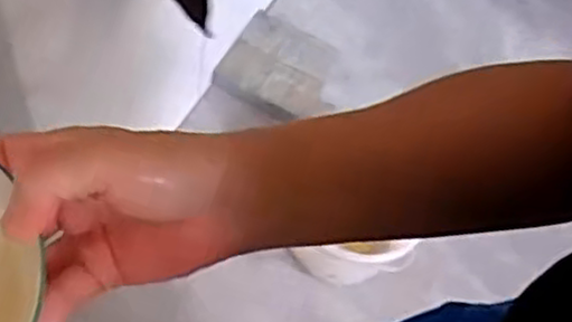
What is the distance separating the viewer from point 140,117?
160.5 centimetres

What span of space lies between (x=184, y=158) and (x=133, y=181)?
23 millimetres

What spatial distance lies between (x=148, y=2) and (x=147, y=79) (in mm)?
194

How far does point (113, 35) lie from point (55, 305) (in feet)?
3.808

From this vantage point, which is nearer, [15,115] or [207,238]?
[207,238]

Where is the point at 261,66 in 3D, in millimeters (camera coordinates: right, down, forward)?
(-50, -182, 1523)

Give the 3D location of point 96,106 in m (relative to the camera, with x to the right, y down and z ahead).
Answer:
(-0.381, -0.109, 1.542)

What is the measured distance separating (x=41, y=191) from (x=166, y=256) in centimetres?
6.8

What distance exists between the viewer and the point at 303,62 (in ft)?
5.150

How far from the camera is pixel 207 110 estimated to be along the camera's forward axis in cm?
159.5

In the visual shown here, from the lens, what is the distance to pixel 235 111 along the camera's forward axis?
159.8 cm

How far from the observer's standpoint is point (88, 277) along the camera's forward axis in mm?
350

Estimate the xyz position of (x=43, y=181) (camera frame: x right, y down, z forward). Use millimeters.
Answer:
(-97, 9, 302)

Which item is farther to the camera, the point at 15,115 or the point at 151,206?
the point at 15,115

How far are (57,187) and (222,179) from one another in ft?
0.222

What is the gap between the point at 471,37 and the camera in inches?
67.15

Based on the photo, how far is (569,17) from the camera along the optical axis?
5.644 ft

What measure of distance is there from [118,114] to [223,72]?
0.795 feet

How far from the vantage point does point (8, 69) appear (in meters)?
0.814

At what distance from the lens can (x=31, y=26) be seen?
1.371 m
